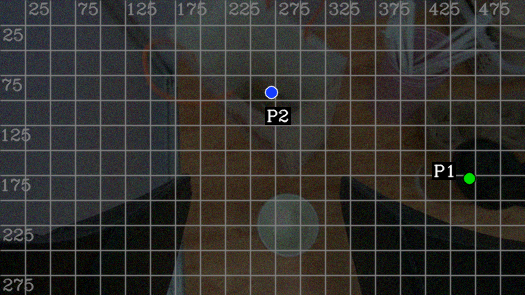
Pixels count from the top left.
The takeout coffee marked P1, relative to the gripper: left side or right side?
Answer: The takeout coffee marked P1? right.
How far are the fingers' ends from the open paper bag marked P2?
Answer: I'd put it at 442 mm.
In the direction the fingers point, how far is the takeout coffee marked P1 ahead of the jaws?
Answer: Around 93 mm forward.
